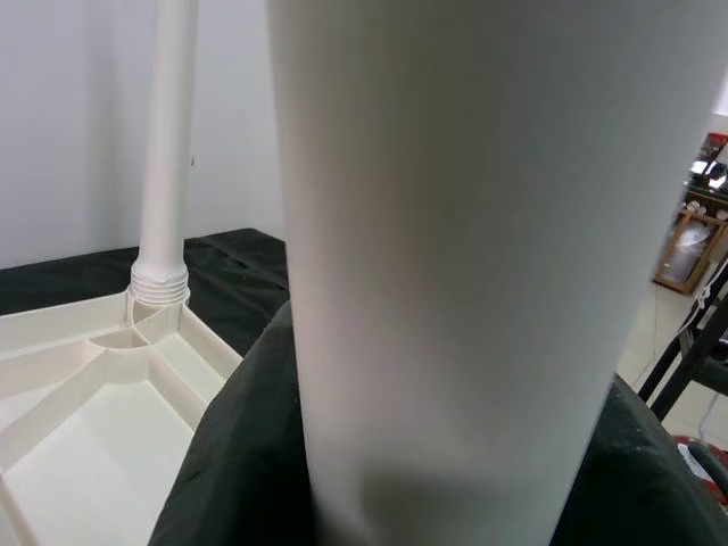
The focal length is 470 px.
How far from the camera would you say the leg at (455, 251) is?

About 0.050 meters.

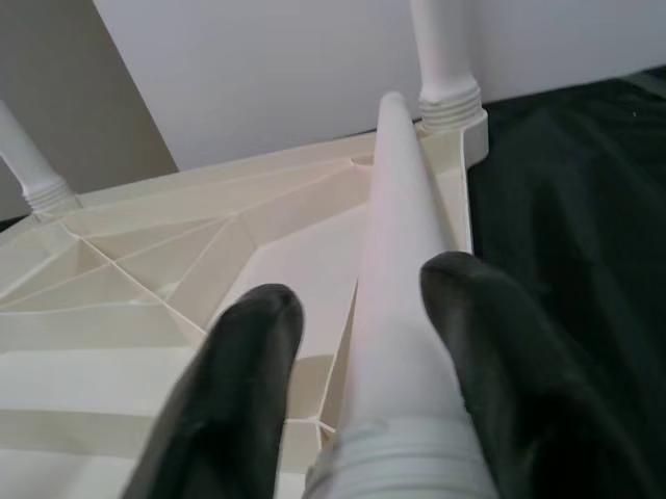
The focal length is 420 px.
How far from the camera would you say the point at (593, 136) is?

About 0.336 meters.

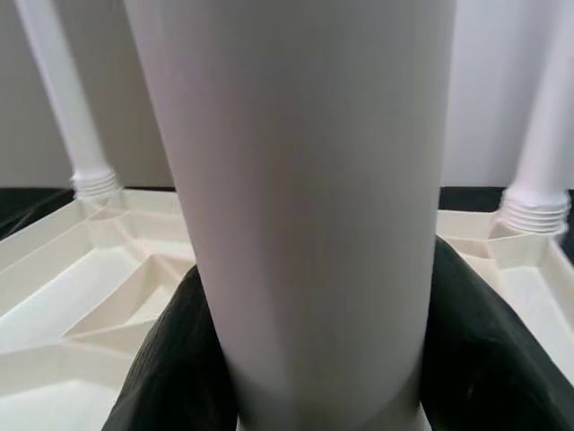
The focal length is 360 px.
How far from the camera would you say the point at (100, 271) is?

About 0.318 meters.

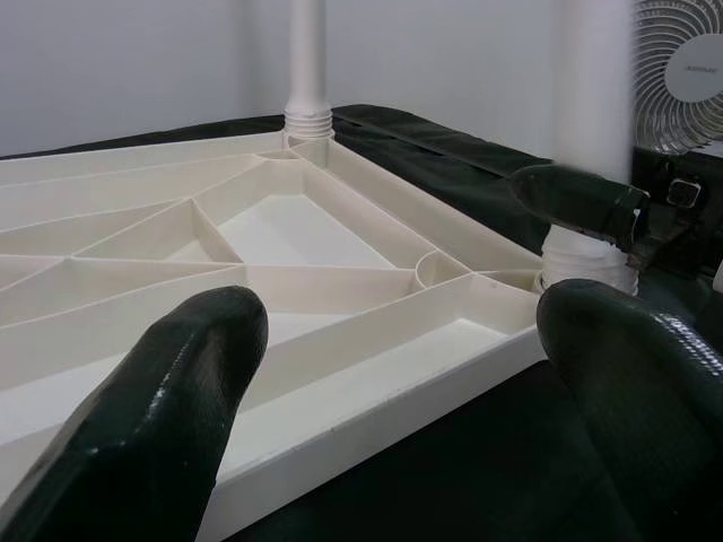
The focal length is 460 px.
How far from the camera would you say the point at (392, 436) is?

About 0.192 meters.

